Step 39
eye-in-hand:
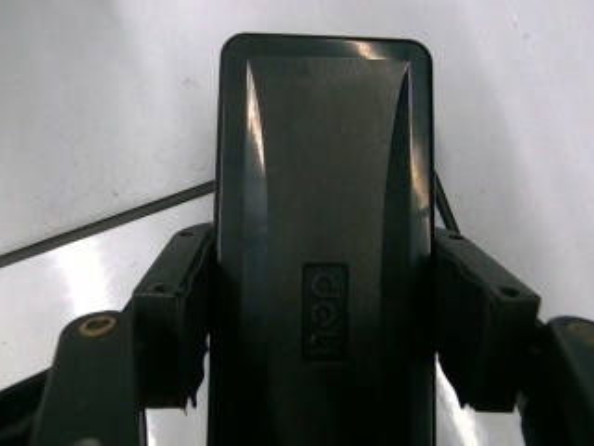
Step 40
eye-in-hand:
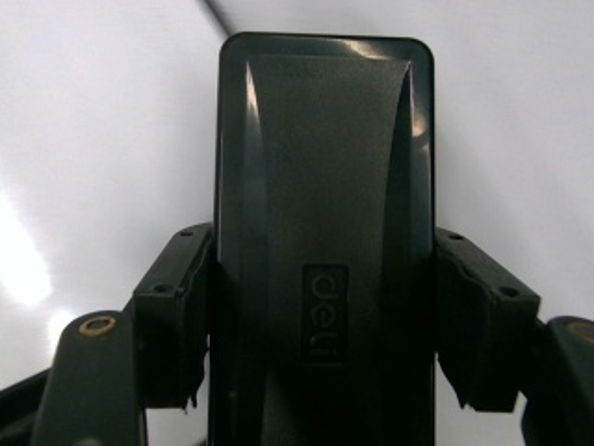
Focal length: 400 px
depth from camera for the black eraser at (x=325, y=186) Roughly 7.9 cm.
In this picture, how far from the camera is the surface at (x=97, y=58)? Roughly 10.9 cm.
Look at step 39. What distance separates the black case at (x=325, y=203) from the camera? Roughly 7.9 cm.
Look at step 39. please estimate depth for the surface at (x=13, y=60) Roughly 11.6 cm.
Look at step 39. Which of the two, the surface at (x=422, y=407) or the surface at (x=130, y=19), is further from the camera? The surface at (x=130, y=19).
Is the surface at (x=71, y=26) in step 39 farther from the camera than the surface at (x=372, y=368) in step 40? Yes.
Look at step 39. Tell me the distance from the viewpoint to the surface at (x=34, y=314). Roughly 10.8 cm.
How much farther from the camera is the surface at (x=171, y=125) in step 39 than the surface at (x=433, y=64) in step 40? 3.6 cm.
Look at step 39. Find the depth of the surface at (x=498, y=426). Roughly 11.4 cm.
